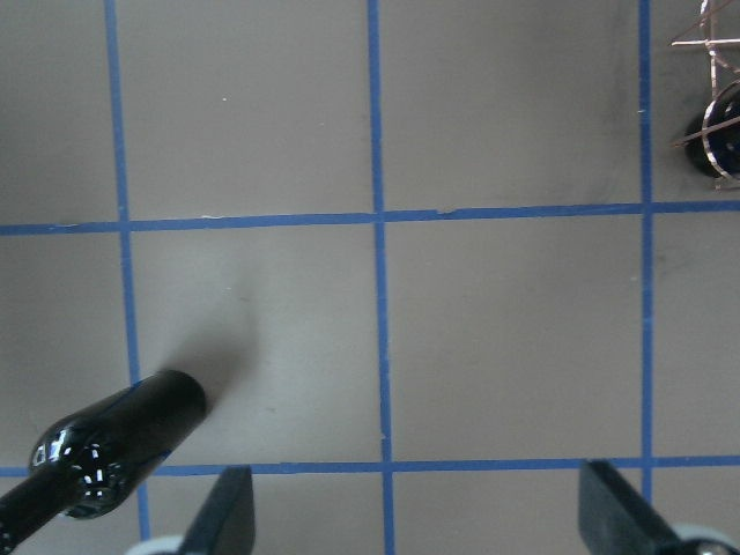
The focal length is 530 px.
the bottle near (90, 459) left or right of hand: Left.
end effector to the bottle near (90, 459) axial: 0.179 m.
